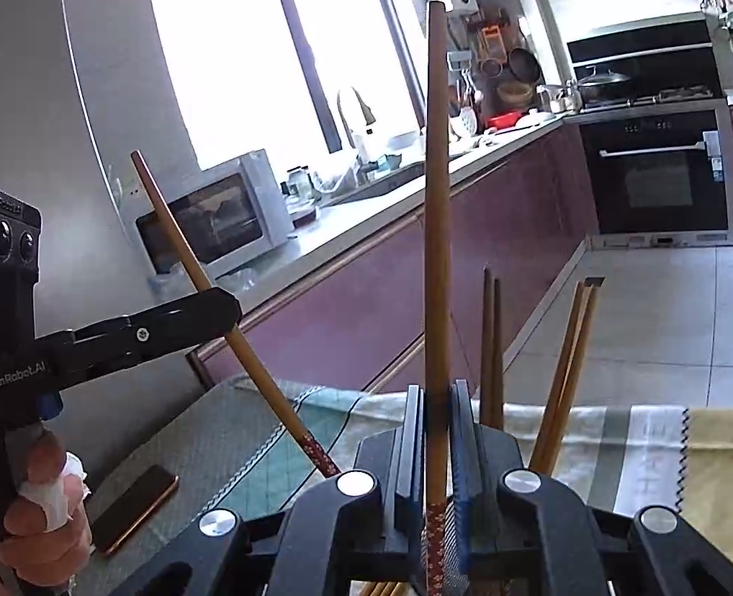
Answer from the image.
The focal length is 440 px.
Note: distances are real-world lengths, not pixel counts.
Measured point to point, pixel (98, 143) and pixel (157, 259) are 52.1 centimeters apart.
Checking pixel (196, 136) against pixel (157, 259), the one with less depth is pixel (157, 259).
For pixel (297, 83) versus pixel (98, 143), the deeper object is pixel (297, 83).
The estimated depth of pixel (669, 519) from the camera is 5.8 centimeters.
The camera sees pixel (335, 505) at a depth of 7.6 centimeters.
The segment joining pixel (248, 24) and pixel (335, 505) has a length of 190.7 centimeters.
The distance between the lens and pixel (248, 24) is 151.8 centimeters.
